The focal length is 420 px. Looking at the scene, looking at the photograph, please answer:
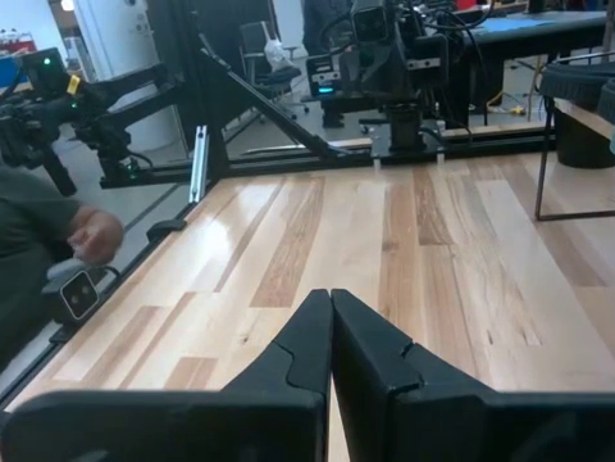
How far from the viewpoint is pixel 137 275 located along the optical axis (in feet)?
1.740

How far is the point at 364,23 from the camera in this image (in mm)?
554

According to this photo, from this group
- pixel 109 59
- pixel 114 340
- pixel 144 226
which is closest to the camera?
pixel 114 340

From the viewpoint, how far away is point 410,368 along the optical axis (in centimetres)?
6.5

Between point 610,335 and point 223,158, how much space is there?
0.659 metres

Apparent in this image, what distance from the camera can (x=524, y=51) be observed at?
1033 millimetres

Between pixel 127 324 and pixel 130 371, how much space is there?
0.078 meters

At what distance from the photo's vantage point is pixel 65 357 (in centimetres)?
40.4

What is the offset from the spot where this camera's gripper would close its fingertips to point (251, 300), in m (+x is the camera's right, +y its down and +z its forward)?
(-0.066, 0.056, 0.338)

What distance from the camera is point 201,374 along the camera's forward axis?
1.184ft

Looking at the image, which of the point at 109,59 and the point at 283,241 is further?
the point at 109,59

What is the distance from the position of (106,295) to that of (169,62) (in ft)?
1.479

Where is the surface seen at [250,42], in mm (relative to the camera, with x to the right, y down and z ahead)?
(-621, -2028, 4481)

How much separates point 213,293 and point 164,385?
0.437ft

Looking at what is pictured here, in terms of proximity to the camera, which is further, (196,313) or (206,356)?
(196,313)

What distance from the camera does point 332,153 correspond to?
30.64 inches

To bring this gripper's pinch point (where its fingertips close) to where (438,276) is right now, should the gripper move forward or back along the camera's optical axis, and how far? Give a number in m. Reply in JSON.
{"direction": "forward", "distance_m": 0.333}

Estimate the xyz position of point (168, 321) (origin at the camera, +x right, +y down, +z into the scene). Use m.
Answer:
(-0.148, 0.096, 0.434)

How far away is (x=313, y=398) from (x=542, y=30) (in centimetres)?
121.9

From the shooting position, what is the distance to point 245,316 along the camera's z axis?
1.398 ft

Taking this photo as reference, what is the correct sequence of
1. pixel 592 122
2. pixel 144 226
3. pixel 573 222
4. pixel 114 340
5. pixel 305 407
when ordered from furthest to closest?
pixel 144 226
pixel 573 222
pixel 114 340
pixel 592 122
pixel 305 407

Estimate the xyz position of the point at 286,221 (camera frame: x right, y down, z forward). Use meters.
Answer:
(-0.032, -0.014, 0.612)

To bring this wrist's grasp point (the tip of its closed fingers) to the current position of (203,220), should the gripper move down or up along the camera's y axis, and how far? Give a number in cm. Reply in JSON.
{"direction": "up", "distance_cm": 3.6}

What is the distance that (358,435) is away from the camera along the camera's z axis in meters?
0.079

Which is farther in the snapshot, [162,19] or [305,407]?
[162,19]

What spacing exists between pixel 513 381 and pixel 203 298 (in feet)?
1.023

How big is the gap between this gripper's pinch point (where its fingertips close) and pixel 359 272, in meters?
0.363
